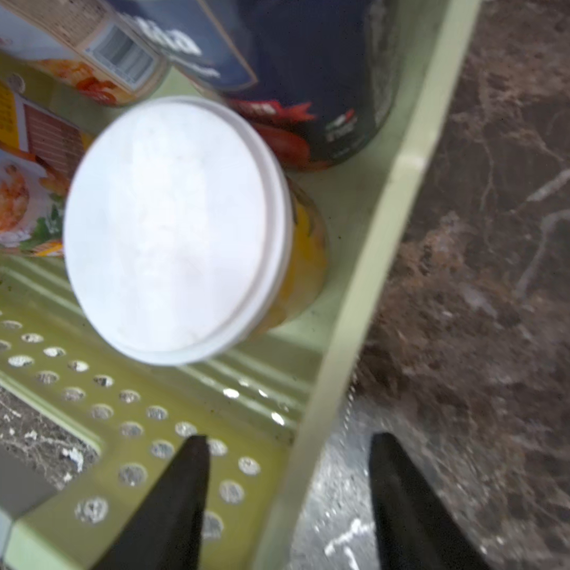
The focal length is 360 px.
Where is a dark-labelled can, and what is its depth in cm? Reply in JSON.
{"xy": [269, 15], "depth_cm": 7.0}
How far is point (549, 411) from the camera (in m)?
0.131
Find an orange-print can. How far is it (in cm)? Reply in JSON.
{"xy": [195, 237], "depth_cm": 8.9}
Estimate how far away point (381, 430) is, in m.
0.146
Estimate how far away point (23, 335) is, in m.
0.169
